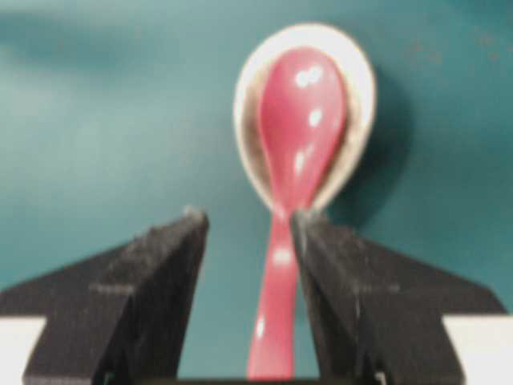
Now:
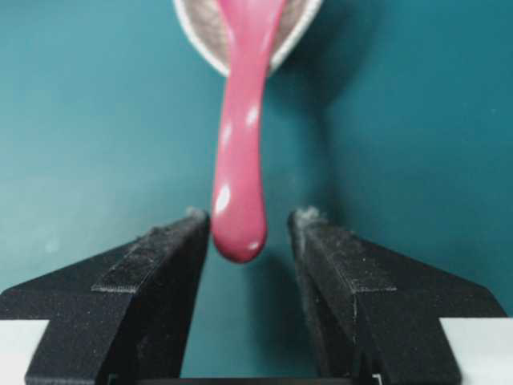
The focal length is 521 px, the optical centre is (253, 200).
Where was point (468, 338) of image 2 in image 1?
on the gripper
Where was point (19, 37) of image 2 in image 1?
[101, 115]
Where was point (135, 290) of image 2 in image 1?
on the gripper
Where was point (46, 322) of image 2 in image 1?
on the gripper
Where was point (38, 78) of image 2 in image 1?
[117, 159]
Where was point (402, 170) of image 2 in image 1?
hidden
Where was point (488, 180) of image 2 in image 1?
hidden
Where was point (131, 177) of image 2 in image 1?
hidden
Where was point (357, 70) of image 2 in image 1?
[386, 205]
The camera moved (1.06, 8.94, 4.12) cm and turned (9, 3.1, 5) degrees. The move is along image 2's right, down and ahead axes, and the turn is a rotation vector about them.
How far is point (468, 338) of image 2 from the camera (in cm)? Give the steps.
Match in image 1: it moves with the camera, so can't triangulate
Depth by eye ≈ 7.6 cm
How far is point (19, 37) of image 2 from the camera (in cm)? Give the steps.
Match in image 1: (101, 115)
Lens distortion: small
Corrected for the turn = (101, 115) rotated by (-9, -3.1, -5) degrees = (68, 212)
Disparity in y = 212 - 37 = 175 px
Pixels from centre = 212 - 200 = 12 px
Depth = (focal length * move down - pixels from centre * move ahead) / disparity = (521 * 8.94 - 12 * 4.12) / 175 = (4657.74 - 49.44) / 175 = 4608.3 / 175 = 26.3 cm
